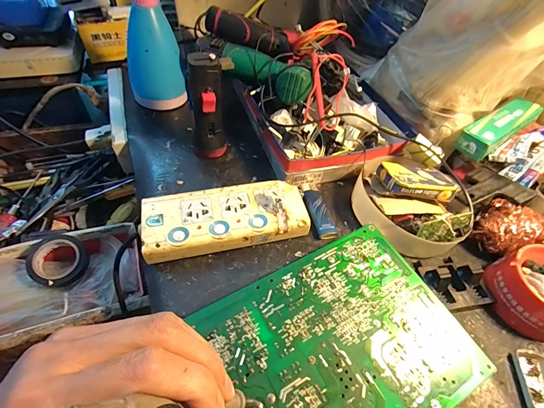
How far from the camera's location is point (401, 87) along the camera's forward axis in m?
0.416

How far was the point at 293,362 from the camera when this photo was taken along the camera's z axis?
23.3cm

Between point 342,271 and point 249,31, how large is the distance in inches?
14.25

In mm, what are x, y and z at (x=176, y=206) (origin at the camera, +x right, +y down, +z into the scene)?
(-103, 3, 324)

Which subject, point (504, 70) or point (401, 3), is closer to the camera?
point (504, 70)

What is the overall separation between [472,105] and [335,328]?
0.327m

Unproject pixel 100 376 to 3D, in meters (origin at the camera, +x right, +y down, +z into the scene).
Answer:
(-0.075, 0.076, 0.131)

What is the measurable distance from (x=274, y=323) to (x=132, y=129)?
1.159 feet

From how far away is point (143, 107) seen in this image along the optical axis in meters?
0.475

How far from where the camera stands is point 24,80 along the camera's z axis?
51.7 cm

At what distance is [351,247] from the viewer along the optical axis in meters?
0.295

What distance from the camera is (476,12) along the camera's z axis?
0.312m

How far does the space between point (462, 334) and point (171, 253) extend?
0.275 m

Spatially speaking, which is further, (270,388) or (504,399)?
(504,399)

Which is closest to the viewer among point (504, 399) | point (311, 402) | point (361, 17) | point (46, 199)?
point (311, 402)

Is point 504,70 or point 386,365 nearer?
point 386,365

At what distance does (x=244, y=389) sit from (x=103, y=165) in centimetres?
44.3

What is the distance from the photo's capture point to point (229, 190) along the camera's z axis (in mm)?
342

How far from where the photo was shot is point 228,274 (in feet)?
1.016

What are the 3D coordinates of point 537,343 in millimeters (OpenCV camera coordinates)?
(259, 136, 293)

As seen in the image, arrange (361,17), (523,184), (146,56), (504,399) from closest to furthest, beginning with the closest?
1. (504,399)
2. (523,184)
3. (146,56)
4. (361,17)

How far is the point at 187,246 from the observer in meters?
0.299

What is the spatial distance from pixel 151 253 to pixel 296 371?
0.171 m
